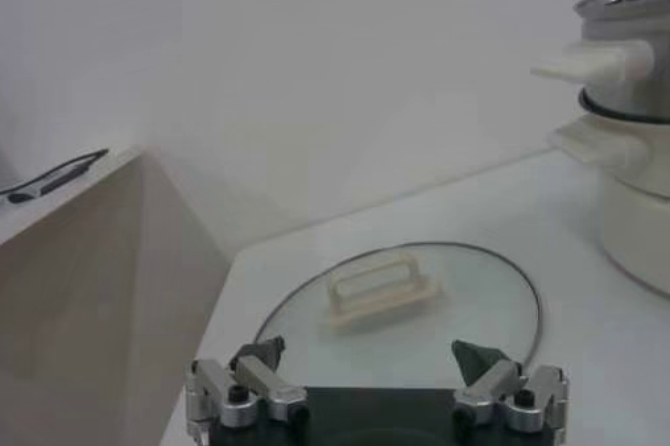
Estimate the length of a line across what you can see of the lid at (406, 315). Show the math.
True span: about 28.1 cm
Edges: (269, 315), (540, 315)
Apparent span = 540 - 269 = 271 px
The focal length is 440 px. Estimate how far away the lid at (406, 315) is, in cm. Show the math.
Depth = focal length * true span / apparent span = 440 * 28.1 / 271 = 45.6 cm
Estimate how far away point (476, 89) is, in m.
0.61
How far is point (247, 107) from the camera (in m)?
0.61
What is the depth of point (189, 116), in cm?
60.8
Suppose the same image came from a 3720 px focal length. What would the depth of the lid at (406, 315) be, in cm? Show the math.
Depth = focal length * true span / apparent span = 3720 * 28.1 / 271 = 385.7 cm
